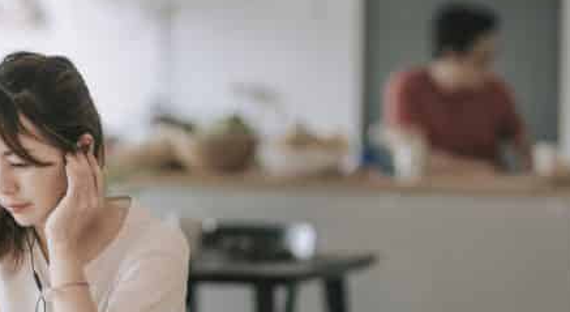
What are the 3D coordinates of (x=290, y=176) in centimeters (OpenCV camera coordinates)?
(2, 6, 529)

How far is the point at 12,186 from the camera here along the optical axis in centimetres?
210

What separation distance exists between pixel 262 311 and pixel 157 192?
1416 mm

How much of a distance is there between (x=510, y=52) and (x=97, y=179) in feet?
21.1

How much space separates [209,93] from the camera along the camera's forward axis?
8.87 meters

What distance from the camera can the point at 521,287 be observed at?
511 centimetres

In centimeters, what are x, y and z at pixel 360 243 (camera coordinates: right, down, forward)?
(23, 27, 525)

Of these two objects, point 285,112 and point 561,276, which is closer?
point 561,276

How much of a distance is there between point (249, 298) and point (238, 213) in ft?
0.89

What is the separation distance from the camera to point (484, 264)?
16.8 feet

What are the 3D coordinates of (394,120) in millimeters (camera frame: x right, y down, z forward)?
(378, -121, 5871)

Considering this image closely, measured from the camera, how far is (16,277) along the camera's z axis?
86.7 inches

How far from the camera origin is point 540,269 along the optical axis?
510 centimetres

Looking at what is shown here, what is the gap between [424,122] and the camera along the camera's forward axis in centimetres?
586

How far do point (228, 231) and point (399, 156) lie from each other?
3.58ft

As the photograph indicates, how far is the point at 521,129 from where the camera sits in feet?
19.6

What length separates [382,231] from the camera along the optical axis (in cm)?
522

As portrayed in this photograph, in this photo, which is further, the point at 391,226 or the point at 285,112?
the point at 285,112

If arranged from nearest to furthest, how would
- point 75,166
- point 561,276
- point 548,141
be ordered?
point 75,166 → point 561,276 → point 548,141

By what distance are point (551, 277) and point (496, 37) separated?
339 cm

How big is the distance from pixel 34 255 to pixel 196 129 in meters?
3.34

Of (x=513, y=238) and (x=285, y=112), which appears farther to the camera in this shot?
(x=285, y=112)

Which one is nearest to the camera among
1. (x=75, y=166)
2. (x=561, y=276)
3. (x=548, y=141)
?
(x=75, y=166)
